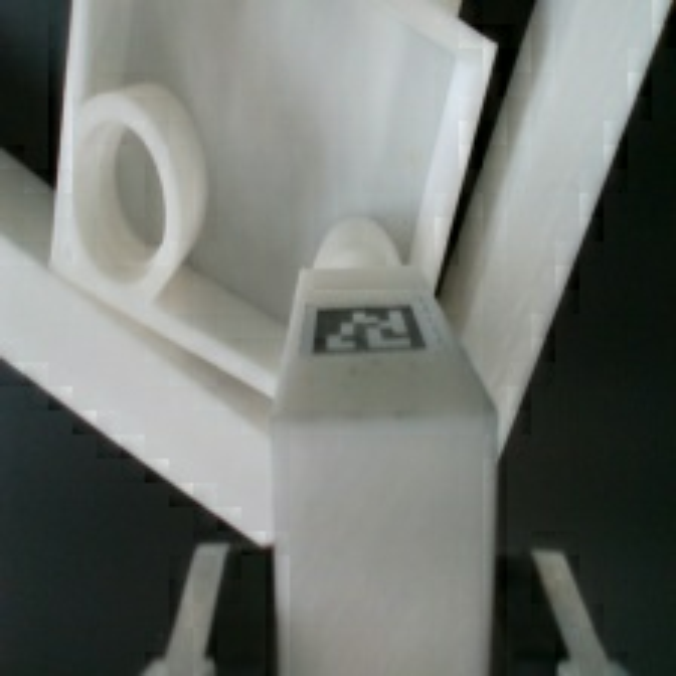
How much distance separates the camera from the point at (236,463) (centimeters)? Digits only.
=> 15.3
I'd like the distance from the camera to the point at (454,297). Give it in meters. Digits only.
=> 0.155
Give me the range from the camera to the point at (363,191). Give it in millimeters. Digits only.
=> 160
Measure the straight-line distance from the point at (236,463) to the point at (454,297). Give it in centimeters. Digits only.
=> 7.6
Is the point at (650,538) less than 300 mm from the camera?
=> Yes
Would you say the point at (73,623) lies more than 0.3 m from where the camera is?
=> No
